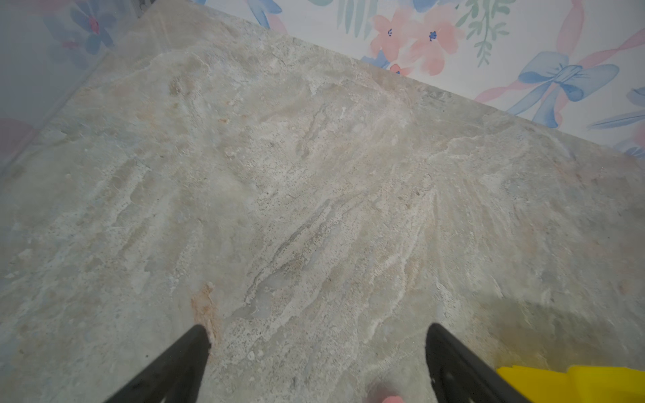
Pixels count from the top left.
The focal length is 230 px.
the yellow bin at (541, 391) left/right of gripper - Right
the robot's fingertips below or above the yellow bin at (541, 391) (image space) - Above
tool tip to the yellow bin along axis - 3.6 cm
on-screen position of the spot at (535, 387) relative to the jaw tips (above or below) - Below
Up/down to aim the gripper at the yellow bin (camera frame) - Down
